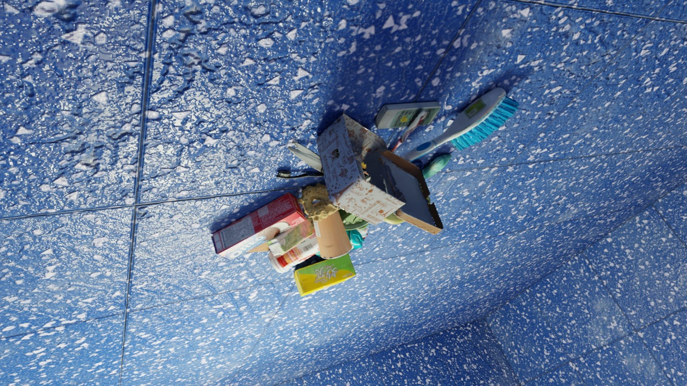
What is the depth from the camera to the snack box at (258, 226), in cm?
109.8
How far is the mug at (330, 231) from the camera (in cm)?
114.6
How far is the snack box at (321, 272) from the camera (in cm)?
141.8
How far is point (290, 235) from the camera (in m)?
1.131
